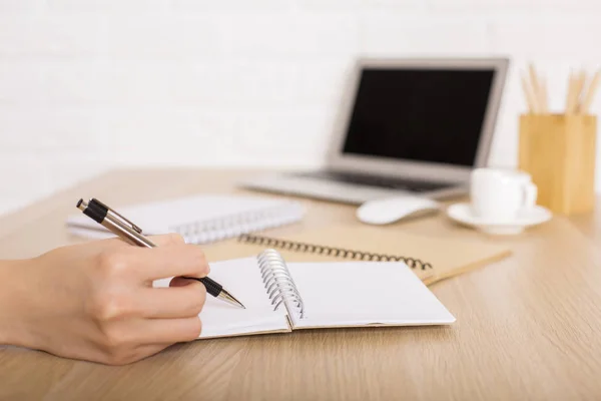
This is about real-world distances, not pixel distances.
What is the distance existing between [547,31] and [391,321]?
1.06 metres

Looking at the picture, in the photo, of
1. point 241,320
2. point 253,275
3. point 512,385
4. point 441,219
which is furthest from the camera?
point 441,219

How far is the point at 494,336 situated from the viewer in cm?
60

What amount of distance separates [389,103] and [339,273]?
749 millimetres

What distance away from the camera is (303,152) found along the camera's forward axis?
5.18 ft

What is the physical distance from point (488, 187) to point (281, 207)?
0.30 m

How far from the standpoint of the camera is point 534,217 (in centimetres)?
102

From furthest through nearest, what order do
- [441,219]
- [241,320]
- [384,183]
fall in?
[384,183] → [441,219] → [241,320]

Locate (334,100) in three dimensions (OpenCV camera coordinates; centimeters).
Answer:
(7, -22, 154)

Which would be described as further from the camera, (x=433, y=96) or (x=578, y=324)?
(x=433, y=96)

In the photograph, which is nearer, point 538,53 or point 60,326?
point 60,326

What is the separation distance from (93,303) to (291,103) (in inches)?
42.0

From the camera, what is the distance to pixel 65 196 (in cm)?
126

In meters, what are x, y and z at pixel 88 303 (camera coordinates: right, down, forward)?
(-0.16, 0.08, 0.54)

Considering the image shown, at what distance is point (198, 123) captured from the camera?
156 cm

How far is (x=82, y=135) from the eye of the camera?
1.58 metres

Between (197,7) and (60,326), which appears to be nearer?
(60,326)

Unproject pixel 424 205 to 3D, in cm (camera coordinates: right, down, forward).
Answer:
(19, 1, 107)

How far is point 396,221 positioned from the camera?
1.03 metres

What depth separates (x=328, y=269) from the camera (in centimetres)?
75

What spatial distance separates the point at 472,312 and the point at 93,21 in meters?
1.16

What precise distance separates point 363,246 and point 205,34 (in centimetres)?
82

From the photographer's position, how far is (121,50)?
154 centimetres
